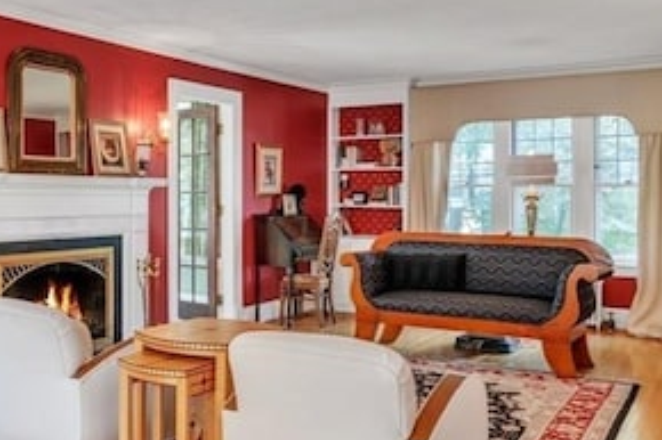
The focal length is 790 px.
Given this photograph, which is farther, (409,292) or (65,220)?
(409,292)

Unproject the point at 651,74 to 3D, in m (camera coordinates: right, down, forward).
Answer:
(2.69, -1.26, 7.24)

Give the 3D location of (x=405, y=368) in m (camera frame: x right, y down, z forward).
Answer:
(0.21, 0.43, 2.37)

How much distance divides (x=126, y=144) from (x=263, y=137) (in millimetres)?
2037

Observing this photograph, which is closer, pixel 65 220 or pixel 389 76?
pixel 65 220

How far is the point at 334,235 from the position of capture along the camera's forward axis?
24.9 feet

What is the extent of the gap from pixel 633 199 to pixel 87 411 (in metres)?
5.83

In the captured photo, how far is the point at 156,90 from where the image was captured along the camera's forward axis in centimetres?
604

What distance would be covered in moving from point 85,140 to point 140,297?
1.22m

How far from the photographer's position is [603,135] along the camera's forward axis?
764cm

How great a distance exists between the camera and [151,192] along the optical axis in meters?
6.00

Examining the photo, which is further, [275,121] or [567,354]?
[275,121]

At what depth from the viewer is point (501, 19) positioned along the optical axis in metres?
5.45

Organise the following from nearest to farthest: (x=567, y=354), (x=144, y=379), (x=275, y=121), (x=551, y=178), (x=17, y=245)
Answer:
(x=144, y=379), (x=17, y=245), (x=567, y=354), (x=551, y=178), (x=275, y=121)

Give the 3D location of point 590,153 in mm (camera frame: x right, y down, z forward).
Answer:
(2319, -612, 7674)

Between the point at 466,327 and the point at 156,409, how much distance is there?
10.7ft

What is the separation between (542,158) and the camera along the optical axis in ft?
21.0

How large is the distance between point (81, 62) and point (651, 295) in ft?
16.7

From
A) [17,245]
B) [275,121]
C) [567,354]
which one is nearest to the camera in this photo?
[17,245]

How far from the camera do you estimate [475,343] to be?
6.55 meters

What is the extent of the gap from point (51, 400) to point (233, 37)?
3.45m

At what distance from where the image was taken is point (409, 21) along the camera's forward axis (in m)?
5.44

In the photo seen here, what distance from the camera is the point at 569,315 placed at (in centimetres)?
554
